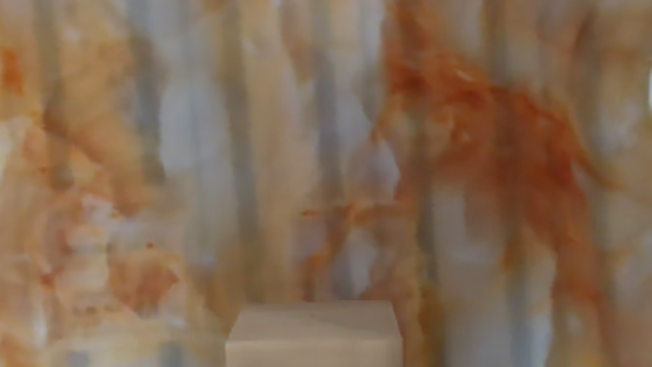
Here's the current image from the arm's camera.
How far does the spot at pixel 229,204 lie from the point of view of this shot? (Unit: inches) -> 13.3 in.
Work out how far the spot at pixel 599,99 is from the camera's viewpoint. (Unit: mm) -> Depth: 344 mm.
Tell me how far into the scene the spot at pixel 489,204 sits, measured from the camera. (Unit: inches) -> Roughly 13.5 in.
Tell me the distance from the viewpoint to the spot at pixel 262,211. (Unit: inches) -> 13.3 in or so.
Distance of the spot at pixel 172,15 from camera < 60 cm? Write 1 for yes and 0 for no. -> 1
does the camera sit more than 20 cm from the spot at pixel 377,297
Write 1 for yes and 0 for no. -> 1
